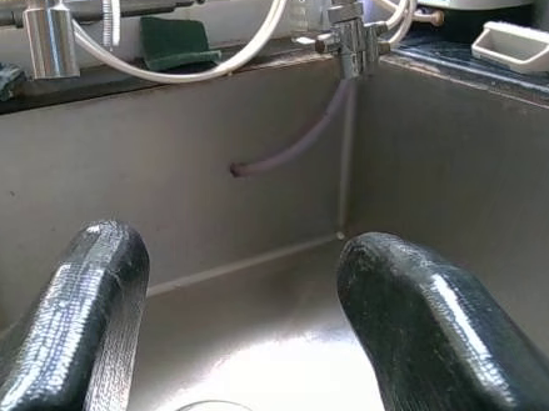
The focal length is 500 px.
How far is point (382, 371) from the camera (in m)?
0.09
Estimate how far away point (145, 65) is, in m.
0.45
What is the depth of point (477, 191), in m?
0.41
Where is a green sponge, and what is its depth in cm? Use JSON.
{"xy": [175, 43], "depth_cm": 47.1}
